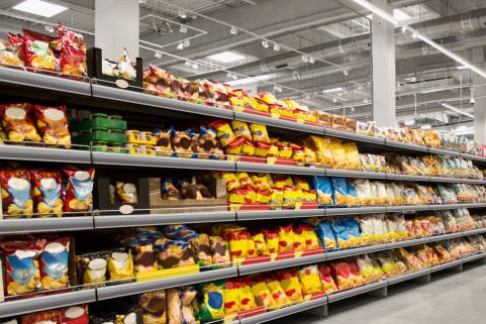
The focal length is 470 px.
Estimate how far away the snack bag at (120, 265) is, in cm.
273.4
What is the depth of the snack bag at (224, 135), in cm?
350.6
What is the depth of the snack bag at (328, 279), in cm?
434.0
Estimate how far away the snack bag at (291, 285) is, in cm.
399.4
